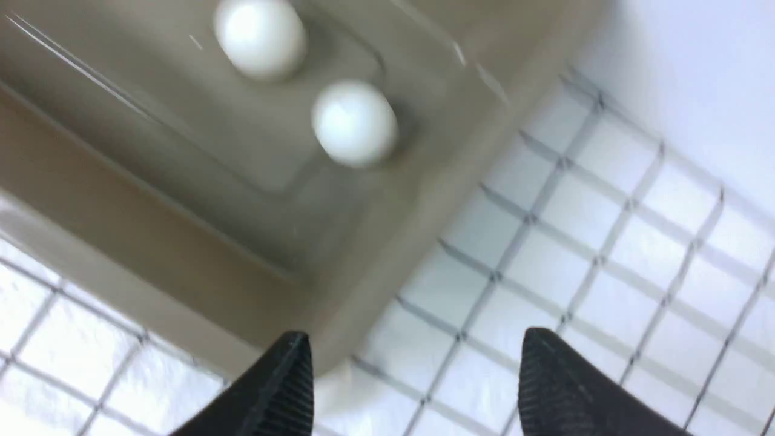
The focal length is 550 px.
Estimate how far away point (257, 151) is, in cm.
28.4
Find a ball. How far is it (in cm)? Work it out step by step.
Location: (353, 117)
Opposite edges: (333, 84), (375, 163)
Apparent size = √((375 - 333)² + (163 - 84)²) = 89 px
True size ≈ 4.4 cm
Depth = focal length · true size / apparent size = 550 · 4.4 / 89 = 27.2 cm
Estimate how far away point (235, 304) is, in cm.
22.0
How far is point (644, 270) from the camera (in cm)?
31.9
